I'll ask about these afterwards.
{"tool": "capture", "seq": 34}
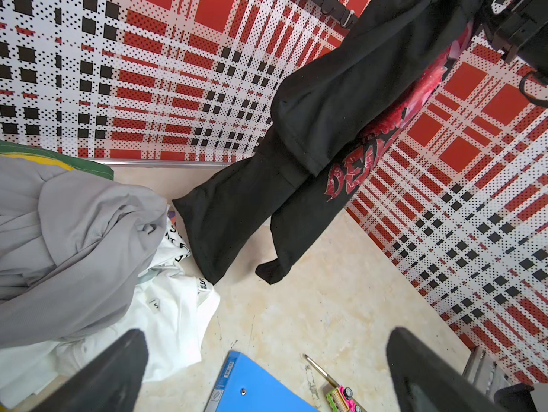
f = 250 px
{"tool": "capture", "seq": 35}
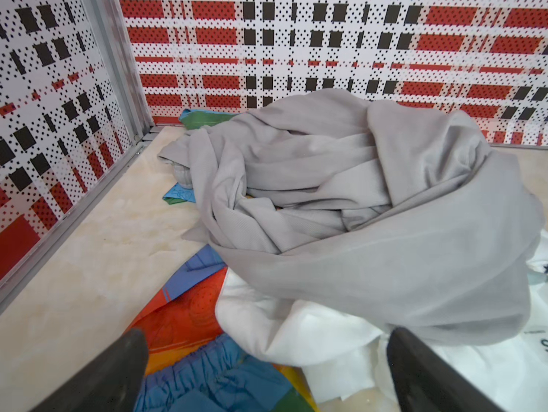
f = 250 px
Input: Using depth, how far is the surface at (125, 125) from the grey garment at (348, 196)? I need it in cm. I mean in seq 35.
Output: 46.6 centimetres
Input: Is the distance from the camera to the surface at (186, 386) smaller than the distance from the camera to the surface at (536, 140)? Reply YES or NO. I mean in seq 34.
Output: YES
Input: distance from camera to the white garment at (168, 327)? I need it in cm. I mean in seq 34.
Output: 34.5 centimetres
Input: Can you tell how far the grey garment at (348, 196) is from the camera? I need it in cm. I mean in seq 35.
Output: 17.8 centimetres
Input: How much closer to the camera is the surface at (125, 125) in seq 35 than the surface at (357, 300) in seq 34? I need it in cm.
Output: 14.5 centimetres
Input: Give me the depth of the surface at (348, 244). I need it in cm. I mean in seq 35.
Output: 14.8 centimetres
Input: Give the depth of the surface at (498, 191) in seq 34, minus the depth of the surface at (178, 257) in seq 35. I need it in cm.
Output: 40.4 centimetres
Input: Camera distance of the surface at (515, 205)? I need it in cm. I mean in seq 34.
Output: 64.0 centimetres
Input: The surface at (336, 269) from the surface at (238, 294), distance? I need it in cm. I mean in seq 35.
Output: 7.8 centimetres
